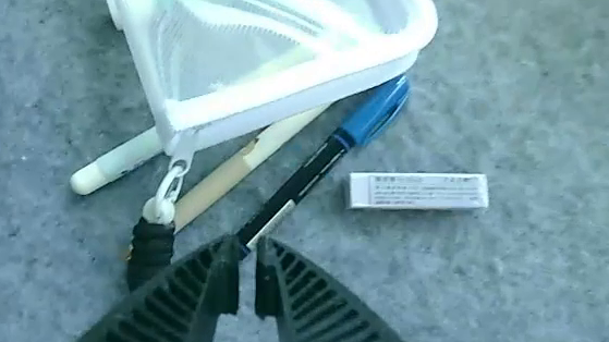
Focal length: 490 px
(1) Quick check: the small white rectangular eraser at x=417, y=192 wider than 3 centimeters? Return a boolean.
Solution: False
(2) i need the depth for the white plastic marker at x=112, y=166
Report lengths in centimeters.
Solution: Approximately 21.3 centimeters
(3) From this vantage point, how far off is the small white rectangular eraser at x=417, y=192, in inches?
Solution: Approximately 8.2 inches
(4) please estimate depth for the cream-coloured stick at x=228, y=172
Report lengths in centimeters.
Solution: Approximately 21.5 centimeters
